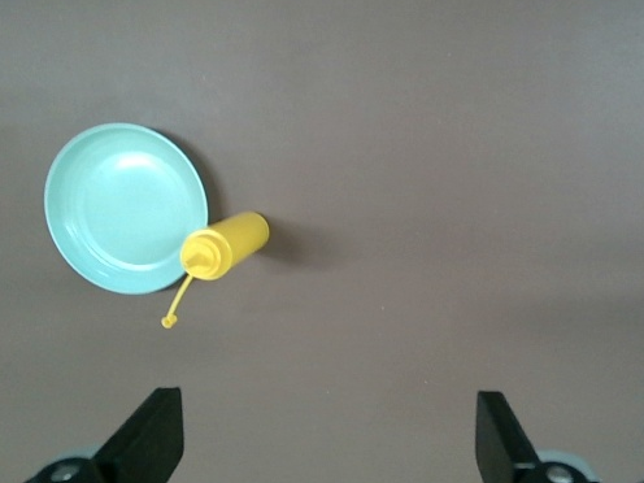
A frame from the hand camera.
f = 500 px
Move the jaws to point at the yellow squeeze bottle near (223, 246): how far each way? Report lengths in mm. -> 115 to the left, 2 up
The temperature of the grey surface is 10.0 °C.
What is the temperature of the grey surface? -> 10.0 °C
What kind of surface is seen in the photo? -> It is a plain, smooth grey surface, like a tabletop.
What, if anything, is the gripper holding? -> Nothing
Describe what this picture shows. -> A yellow squeeze bottle lies against a round light-blue plate on a plain grey surface, with two black gripper fingers at the bottom edge of the view.
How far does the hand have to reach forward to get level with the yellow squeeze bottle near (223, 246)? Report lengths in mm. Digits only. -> 293
